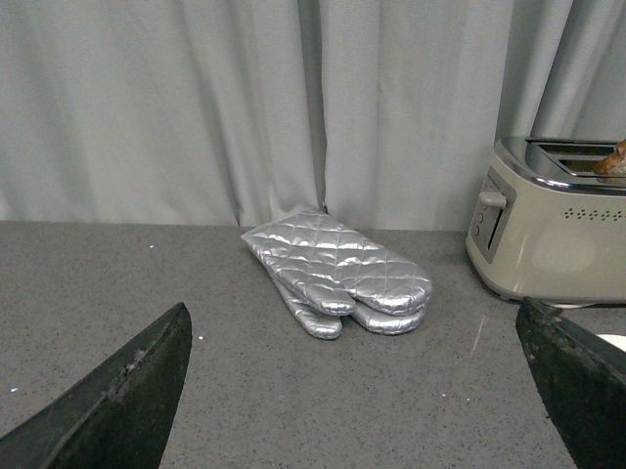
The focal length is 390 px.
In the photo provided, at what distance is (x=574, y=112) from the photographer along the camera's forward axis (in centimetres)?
59.5

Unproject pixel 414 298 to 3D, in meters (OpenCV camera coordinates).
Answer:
(0.122, 0.070, 0.469)

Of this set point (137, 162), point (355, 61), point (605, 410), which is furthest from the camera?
point (137, 162)

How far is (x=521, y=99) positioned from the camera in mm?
568

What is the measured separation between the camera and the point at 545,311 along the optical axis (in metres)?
0.088

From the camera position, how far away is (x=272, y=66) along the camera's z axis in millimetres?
532

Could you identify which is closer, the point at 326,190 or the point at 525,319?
the point at 525,319

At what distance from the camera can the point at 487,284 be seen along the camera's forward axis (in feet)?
1.769

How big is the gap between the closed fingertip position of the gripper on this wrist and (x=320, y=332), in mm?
374

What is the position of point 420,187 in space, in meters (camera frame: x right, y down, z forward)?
(0.178, -0.088, 0.646)

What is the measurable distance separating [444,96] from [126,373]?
1.922 feet

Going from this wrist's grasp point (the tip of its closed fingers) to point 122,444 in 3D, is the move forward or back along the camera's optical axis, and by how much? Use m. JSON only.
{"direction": "back", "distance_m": 0.032}

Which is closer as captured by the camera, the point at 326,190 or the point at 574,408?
the point at 574,408

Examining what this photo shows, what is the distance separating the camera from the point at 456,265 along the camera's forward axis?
60.5 cm

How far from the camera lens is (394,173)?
63.7 centimetres

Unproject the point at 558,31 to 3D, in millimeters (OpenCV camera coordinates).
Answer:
(327, -278, 515)

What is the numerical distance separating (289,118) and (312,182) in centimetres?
11.2

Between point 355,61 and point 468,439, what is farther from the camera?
point 355,61

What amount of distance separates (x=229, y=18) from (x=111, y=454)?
57.1 centimetres

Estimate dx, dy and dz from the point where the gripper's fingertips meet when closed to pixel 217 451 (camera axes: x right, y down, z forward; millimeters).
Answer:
(-96, 172, 247)

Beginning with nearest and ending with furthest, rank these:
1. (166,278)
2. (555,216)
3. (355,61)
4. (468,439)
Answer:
1. (468,439)
2. (555,216)
3. (355,61)
4. (166,278)

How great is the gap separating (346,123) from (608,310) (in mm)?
443

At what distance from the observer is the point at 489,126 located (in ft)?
1.883

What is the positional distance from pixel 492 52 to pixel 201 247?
1.676 feet

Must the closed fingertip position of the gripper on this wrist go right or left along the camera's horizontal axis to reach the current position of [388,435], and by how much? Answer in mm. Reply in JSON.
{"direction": "right", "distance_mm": 61}

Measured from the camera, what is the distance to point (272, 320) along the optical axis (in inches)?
19.50

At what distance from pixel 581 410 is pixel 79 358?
48.7 cm
